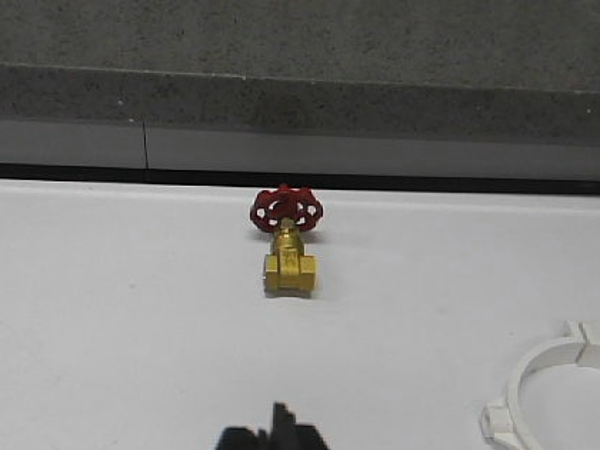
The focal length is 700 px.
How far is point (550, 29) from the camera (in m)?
0.563
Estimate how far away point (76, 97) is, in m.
0.500
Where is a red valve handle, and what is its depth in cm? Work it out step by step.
Pixel: (286, 203)
Endpoints: (251, 209), (321, 206)
Apparent span = sqrt((321 - 251)^2 + (209 - 206)^2) = 70 px
Actual span ≈ 5.0 cm
Depth = focal length * actual span / apparent span = 700 * 5.0 / 70 = 50.0 cm
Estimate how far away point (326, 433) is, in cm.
40.5
